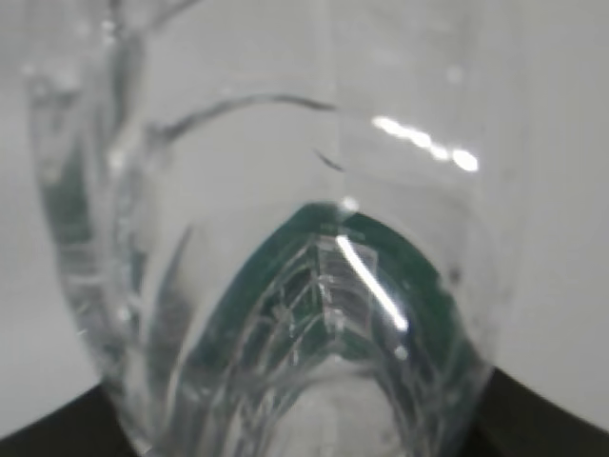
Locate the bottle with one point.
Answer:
(286,190)

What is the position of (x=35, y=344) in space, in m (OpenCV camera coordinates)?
(-0.162, 0.079, 0.281)

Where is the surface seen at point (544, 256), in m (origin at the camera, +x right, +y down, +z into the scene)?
(0.167, 0.032, 0.330)

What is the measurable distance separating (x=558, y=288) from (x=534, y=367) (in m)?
0.056

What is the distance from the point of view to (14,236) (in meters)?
0.266

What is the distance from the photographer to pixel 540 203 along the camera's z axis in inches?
13.27

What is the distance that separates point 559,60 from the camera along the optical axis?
1.148ft

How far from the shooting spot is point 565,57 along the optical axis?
1.150ft

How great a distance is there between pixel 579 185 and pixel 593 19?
0.128 m

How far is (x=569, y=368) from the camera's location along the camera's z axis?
1.026ft

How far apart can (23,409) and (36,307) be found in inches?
2.36

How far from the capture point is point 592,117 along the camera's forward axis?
1.100ft

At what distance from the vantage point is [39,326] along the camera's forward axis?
28.3 centimetres

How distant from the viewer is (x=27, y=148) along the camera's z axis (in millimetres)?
268

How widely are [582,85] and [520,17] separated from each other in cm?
7.0
